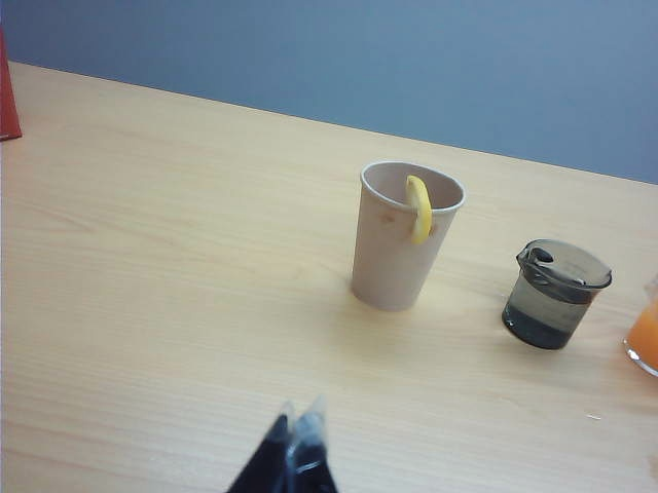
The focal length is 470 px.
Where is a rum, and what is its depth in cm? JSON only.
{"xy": [543, 313], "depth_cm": 32.9}
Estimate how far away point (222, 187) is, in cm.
47.1
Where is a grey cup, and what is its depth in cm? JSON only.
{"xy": [556, 294], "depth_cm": 31.8}
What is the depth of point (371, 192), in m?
0.301
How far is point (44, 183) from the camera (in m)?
0.422
